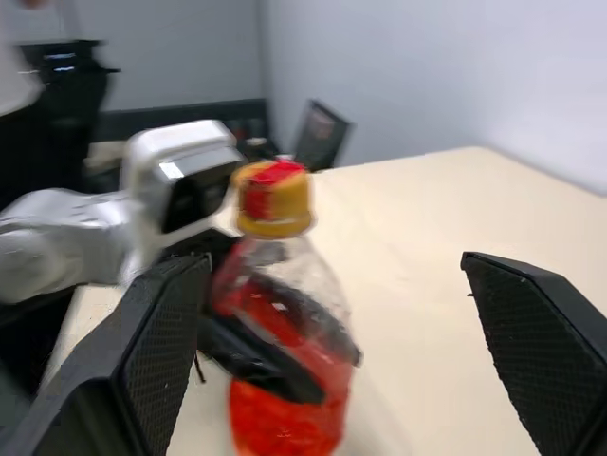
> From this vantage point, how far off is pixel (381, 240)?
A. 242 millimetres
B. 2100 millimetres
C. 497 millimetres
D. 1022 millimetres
C
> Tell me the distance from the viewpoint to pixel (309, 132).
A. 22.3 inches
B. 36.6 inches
B
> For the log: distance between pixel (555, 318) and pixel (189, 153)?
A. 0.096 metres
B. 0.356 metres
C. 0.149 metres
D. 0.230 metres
C
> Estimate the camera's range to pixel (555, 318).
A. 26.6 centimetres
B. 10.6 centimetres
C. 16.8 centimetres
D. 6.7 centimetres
D
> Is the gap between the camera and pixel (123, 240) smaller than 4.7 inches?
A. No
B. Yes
A
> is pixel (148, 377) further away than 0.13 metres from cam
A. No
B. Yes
A
